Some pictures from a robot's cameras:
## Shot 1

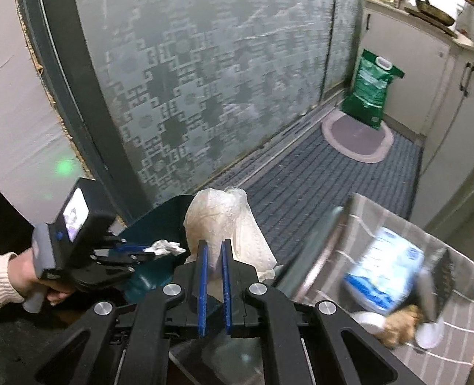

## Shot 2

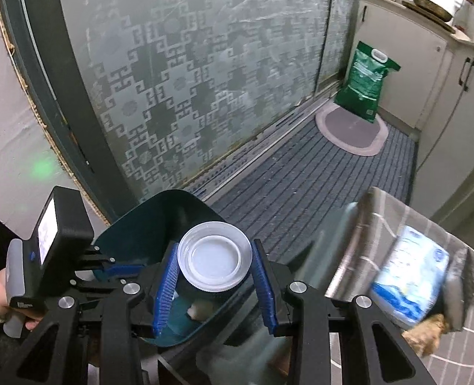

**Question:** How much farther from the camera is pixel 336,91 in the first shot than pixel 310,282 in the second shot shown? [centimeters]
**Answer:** 98.8 cm.

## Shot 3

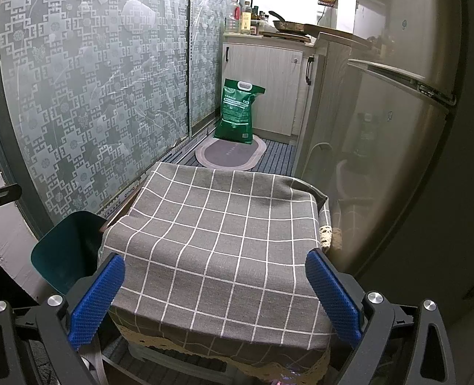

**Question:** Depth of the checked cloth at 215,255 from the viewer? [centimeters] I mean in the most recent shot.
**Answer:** 25.2 cm.

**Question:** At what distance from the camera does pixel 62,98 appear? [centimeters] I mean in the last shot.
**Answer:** 42.8 cm.

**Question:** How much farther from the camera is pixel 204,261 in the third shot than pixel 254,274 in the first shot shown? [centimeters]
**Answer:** 14.3 cm.

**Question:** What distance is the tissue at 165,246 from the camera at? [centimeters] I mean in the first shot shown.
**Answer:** 35.3 cm.

